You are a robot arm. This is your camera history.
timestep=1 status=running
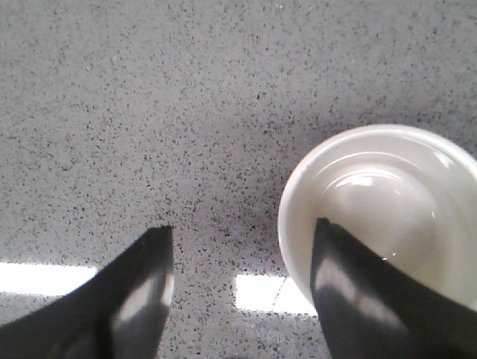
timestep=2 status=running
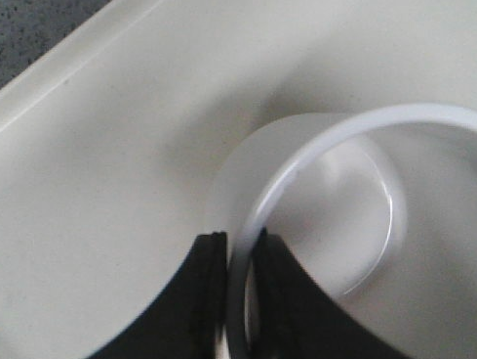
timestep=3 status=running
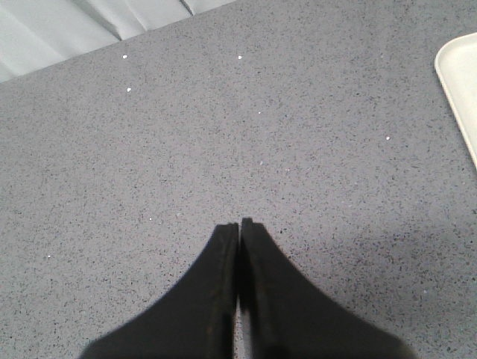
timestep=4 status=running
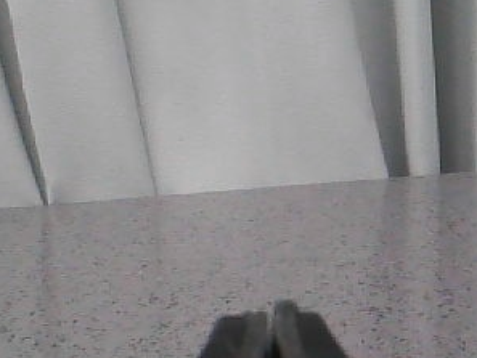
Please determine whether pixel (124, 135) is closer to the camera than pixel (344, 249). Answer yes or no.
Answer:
no
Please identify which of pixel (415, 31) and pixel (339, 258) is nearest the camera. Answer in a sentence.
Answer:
Pixel (339, 258) is the nearer one.
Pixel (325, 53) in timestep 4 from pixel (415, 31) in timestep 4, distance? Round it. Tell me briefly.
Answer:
Straight line: 7 cm.
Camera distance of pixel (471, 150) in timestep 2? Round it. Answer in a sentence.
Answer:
That's 14 cm.
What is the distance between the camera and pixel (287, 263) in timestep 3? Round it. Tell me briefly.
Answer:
Around 9 cm.
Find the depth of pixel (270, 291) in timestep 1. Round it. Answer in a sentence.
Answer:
The depth is 26 cm.
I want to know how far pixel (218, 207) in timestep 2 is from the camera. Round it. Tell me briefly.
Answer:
20 cm from the camera.
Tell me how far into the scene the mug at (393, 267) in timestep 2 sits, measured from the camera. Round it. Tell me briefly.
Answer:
Approximately 19 cm.
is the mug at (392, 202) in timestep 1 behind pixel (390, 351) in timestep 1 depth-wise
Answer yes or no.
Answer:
yes
